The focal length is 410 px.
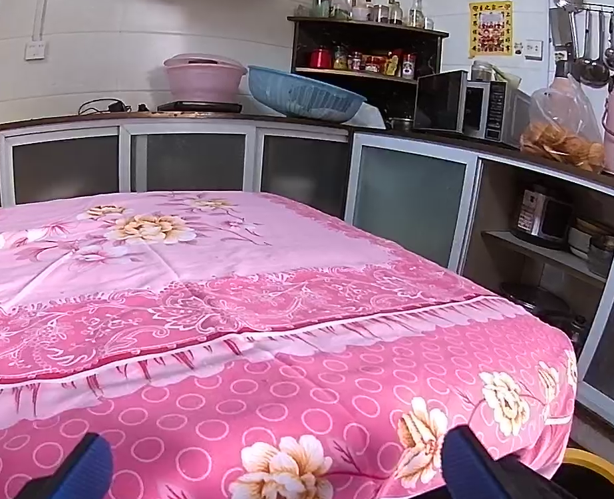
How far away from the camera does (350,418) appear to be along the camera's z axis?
0.180 meters

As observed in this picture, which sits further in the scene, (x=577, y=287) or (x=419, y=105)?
(x=419, y=105)

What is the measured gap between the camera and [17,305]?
0.287m

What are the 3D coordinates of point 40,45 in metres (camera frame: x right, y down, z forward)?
(-1.133, -0.977, 1.380)

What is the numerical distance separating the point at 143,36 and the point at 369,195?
128.4 centimetres

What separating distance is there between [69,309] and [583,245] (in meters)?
1.516

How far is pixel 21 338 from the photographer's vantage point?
0.238 m

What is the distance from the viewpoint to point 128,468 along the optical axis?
134 mm

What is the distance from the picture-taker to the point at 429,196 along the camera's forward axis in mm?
1424

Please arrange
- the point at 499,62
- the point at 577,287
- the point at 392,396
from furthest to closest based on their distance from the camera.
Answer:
1. the point at 499,62
2. the point at 577,287
3. the point at 392,396

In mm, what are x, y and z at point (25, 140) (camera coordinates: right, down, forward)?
(-866, -387, 1043)

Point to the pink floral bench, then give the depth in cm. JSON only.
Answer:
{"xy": [157, 293], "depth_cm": 34.2}

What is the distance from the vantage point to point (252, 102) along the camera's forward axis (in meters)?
1.765

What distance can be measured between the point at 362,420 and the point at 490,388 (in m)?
0.113

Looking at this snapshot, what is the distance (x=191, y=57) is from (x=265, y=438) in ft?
5.734

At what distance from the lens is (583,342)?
1026 millimetres

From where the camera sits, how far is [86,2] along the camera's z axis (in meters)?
1.431

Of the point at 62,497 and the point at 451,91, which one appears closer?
the point at 62,497
